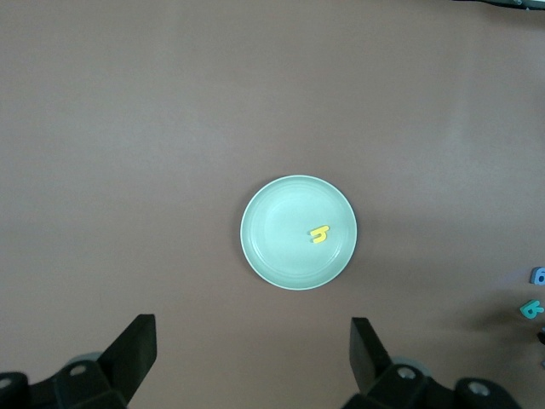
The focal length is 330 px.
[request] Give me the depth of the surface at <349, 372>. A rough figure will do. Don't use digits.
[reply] Six hundred seventeen millimetres
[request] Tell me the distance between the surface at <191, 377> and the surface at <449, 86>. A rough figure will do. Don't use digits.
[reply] Seven hundred three millimetres
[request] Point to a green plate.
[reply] <281, 247>
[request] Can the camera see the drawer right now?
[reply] No
